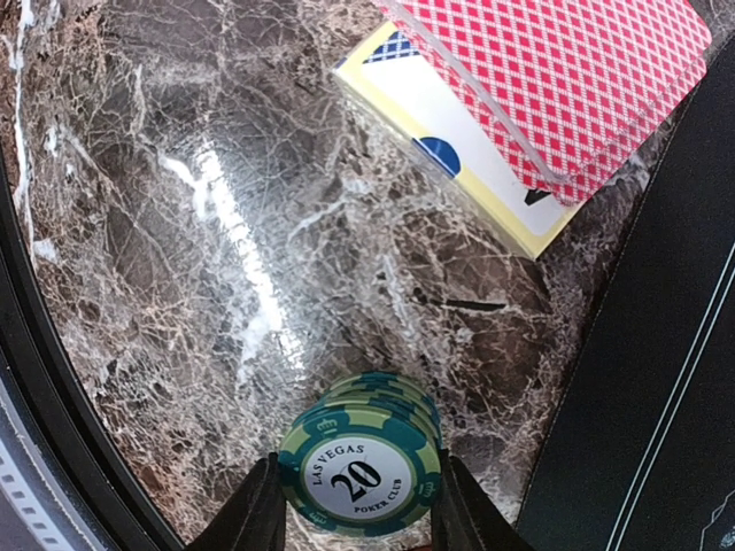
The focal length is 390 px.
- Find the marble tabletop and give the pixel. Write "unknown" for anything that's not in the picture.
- (171, 230)
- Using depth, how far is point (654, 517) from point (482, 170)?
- Around 15.9 centimeters
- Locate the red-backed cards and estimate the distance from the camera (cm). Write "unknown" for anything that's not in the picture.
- (563, 80), 6.3 centimeters
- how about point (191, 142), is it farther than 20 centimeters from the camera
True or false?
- False
